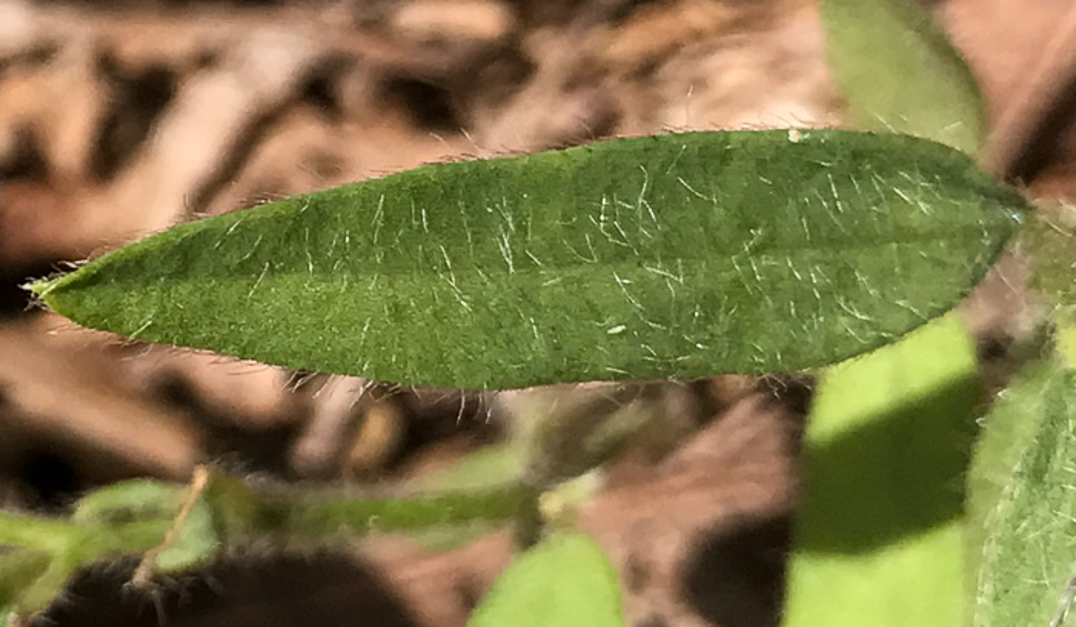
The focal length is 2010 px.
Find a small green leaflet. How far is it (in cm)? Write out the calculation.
Location: (571, 260)
Opposite edges: (48, 298), (1016, 222)
Span in pixels = sqrt((1016 - 48)^2 + (298 - 222)^2) = 971 px
Actual span: about 2.1 cm
Distance from the camera = focal length * actual span / span in pixels = 2010 * 2.1 / 971 = 4.3 cm
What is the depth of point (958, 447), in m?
0.06
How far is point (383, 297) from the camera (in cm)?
4.2
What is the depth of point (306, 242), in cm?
4.1
